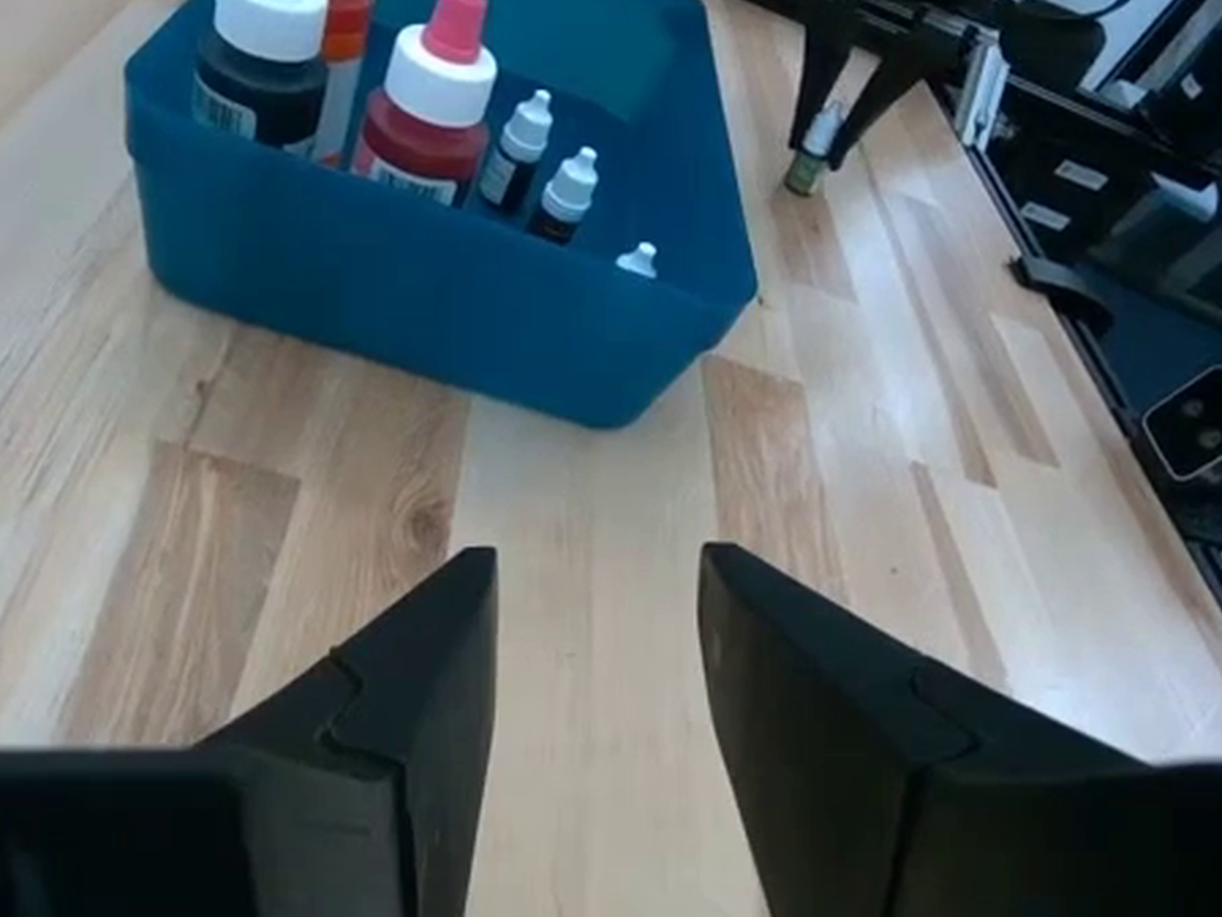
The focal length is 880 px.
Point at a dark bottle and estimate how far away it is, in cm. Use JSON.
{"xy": [262, 69], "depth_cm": 22.8}
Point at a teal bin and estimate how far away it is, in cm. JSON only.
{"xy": [415, 281], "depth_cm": 26.0}
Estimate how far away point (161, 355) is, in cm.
26.1
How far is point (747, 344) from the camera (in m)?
0.371
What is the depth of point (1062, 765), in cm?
5.6
